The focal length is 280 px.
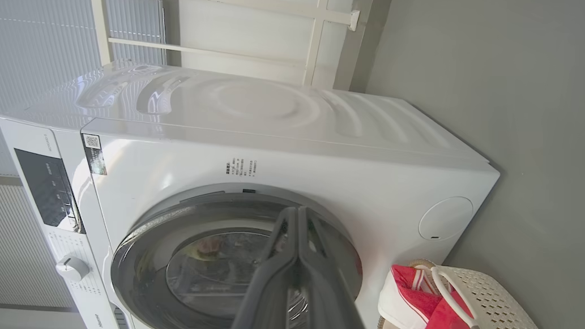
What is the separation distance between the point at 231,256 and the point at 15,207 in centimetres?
136.9

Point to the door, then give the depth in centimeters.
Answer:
(141, 250), 43.4 centimeters

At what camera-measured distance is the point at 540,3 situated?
1.442 feet

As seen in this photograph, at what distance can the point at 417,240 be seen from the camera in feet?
1.74

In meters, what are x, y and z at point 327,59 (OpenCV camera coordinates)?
(0.143, -0.431, 1.147)

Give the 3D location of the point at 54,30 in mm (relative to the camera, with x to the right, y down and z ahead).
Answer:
(-844, -478, 941)

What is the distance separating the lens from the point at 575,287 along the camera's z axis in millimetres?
355

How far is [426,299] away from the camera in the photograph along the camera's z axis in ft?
1.60

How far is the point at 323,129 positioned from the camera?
498 millimetres

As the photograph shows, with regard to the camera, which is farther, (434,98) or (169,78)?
(434,98)

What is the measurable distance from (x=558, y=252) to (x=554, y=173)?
0.12m

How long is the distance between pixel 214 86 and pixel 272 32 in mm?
589

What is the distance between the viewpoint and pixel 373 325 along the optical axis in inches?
26.13

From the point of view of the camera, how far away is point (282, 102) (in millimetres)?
590

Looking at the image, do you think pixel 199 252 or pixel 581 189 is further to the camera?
pixel 199 252

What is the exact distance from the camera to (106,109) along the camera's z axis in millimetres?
427

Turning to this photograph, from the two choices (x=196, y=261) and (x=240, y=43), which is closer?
(x=196, y=261)

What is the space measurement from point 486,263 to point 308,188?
0.36m
